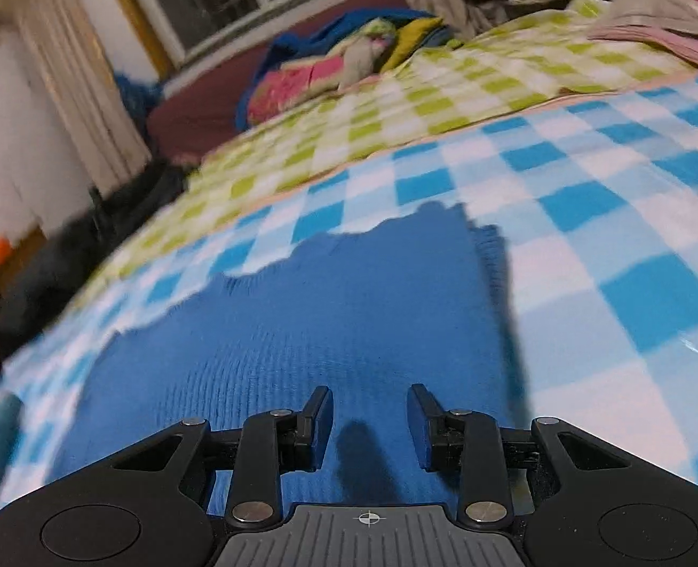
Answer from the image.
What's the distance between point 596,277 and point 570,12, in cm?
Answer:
116.0 centimeters
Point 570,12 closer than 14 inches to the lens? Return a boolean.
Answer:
False
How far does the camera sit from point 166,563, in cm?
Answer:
4.2 centimeters
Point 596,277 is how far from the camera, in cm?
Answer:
19.0 centimeters
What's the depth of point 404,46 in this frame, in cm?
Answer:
143.4 centimeters
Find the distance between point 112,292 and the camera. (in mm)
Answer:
578 millimeters
